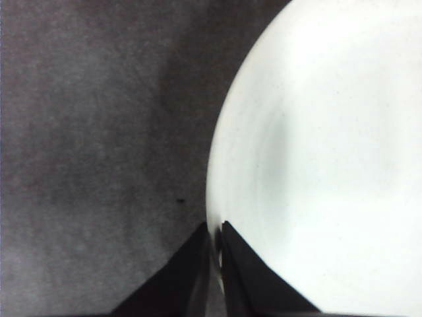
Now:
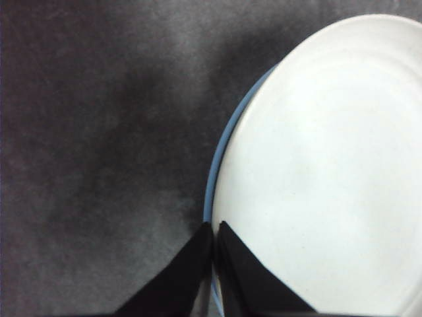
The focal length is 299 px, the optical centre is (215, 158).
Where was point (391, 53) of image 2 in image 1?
out of view
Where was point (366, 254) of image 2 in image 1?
out of view
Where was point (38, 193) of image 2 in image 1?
out of view
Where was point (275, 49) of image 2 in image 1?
out of view
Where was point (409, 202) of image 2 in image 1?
out of view
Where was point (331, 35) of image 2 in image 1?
out of view
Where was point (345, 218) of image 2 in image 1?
out of view
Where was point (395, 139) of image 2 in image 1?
out of view
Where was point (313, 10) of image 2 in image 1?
out of view
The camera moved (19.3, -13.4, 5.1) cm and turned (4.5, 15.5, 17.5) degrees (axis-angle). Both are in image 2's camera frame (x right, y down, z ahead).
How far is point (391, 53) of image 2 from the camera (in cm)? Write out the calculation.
In image 1: out of view, so can't triangulate
Depth ≈ 15.1 cm
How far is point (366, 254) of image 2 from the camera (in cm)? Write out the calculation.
In image 1: out of view, so can't triangulate
Depth ≈ 17.6 cm
